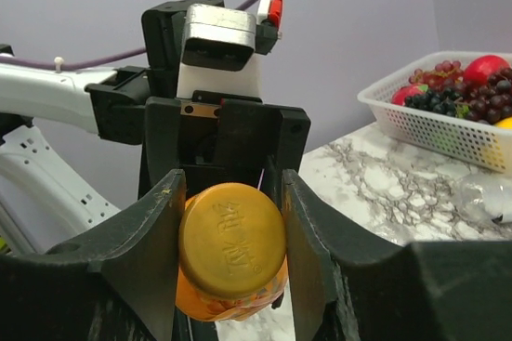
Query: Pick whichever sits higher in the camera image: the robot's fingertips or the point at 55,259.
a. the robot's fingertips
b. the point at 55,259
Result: a. the robot's fingertips
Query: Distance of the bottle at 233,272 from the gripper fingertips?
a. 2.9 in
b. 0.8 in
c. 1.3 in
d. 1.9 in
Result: d. 1.9 in
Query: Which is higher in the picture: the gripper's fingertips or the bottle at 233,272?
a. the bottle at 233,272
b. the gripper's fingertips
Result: b. the gripper's fingertips
